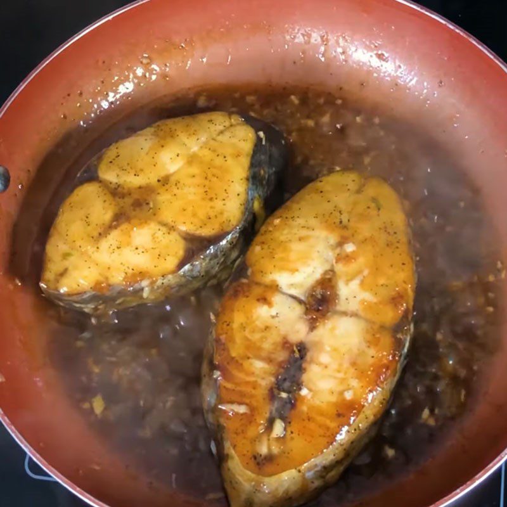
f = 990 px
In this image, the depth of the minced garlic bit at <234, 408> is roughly 0.44 m.
